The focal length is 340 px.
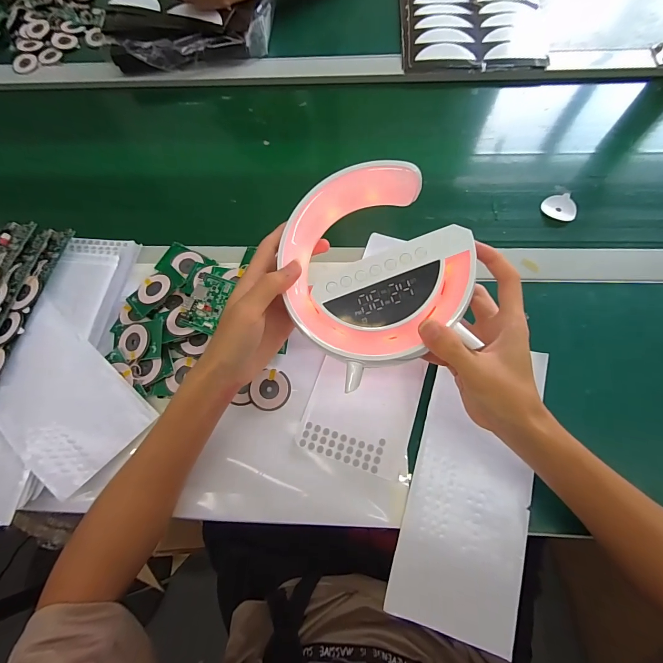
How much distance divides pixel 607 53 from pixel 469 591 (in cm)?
71.9

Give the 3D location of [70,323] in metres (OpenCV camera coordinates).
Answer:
(-0.267, -0.008, 0.348)

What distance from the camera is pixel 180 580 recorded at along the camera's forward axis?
0.938 meters

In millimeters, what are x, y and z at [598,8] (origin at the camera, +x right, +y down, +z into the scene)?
(416, -504, 531)

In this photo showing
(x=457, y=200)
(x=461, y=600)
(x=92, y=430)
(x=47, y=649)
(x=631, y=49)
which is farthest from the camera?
(x=631, y=49)

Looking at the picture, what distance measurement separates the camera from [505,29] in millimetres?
511

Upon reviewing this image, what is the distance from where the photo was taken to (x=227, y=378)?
0.265 meters

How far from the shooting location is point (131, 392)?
0.335 m

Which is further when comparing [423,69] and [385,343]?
[423,69]

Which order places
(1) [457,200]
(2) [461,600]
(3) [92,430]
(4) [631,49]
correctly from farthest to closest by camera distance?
(4) [631,49]
(1) [457,200]
(3) [92,430]
(2) [461,600]

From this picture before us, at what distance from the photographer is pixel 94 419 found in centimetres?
32.0

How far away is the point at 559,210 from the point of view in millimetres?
419

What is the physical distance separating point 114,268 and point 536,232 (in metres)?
0.494

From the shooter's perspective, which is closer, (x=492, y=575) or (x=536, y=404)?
(x=536, y=404)

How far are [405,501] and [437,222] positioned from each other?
31.9 cm

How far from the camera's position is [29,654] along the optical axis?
0.229 metres

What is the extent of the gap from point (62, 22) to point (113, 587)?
815mm

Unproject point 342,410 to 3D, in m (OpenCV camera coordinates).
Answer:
(0.011, 0.077, 0.332)

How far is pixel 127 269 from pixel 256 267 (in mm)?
212

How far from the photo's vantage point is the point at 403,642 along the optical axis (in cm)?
38.0

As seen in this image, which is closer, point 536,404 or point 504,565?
point 536,404

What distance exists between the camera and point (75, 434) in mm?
315

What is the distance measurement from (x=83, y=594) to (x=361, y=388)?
0.888 feet
